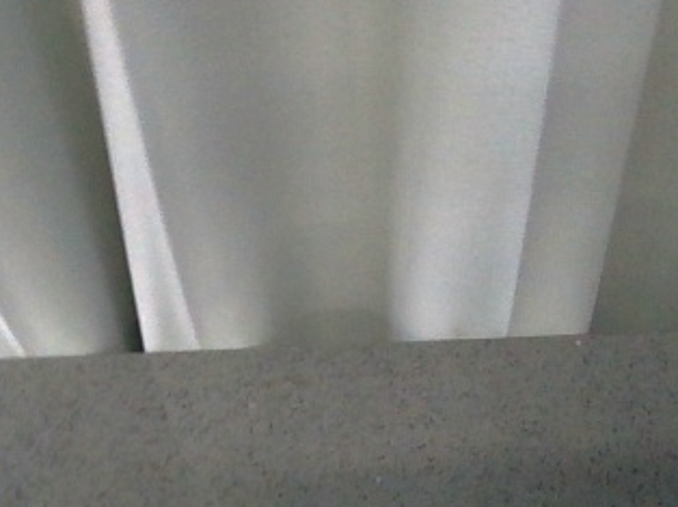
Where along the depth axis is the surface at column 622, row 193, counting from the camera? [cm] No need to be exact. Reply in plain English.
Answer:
It's about 48 centimeters away.
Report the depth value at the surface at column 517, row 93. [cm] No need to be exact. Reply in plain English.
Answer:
Estimated at 40 centimeters.
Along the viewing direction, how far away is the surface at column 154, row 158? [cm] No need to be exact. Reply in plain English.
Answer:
It's roughly 41 centimeters from the lens.
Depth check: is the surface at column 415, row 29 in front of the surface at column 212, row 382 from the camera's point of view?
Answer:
yes
